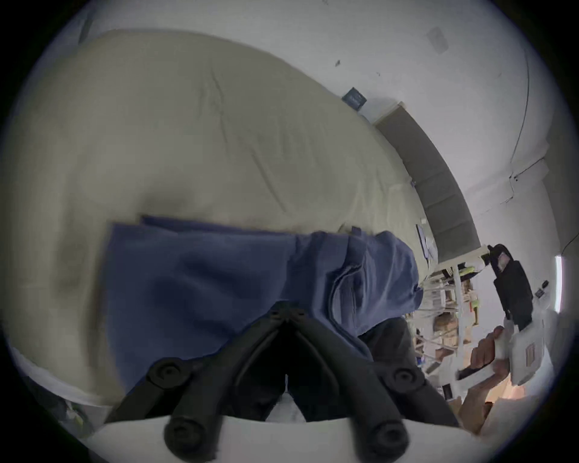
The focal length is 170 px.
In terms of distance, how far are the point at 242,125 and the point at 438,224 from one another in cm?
106.6

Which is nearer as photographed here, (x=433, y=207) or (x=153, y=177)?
(x=153, y=177)

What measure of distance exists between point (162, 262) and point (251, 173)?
0.133m

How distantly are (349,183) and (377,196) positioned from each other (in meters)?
0.138

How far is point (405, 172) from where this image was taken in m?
0.825

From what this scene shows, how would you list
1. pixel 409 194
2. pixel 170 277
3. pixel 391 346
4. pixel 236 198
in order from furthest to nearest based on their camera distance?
1. pixel 409 194
2. pixel 391 346
3. pixel 236 198
4. pixel 170 277

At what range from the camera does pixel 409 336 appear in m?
0.267

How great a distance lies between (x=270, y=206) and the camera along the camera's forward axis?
18.6 cm

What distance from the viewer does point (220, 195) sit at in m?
0.153

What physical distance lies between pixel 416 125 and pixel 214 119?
1.324 metres

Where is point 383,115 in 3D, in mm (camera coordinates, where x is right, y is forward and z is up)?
(751, 1031, 935)

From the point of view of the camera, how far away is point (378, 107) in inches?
39.83

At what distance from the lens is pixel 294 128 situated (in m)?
0.282

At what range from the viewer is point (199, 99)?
0.575ft

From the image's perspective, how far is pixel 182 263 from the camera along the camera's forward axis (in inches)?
4.41

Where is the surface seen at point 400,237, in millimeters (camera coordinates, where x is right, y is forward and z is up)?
(321, 432, -14)

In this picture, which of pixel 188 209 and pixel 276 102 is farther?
pixel 276 102

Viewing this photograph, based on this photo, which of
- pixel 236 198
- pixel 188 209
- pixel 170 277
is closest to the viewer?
pixel 170 277

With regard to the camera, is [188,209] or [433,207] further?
[433,207]

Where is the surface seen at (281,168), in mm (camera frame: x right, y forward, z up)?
(-11, 219, 86)

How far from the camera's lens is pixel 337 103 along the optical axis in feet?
2.186

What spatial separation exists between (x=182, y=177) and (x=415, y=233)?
75.7 cm

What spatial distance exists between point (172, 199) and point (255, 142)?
5.40 inches
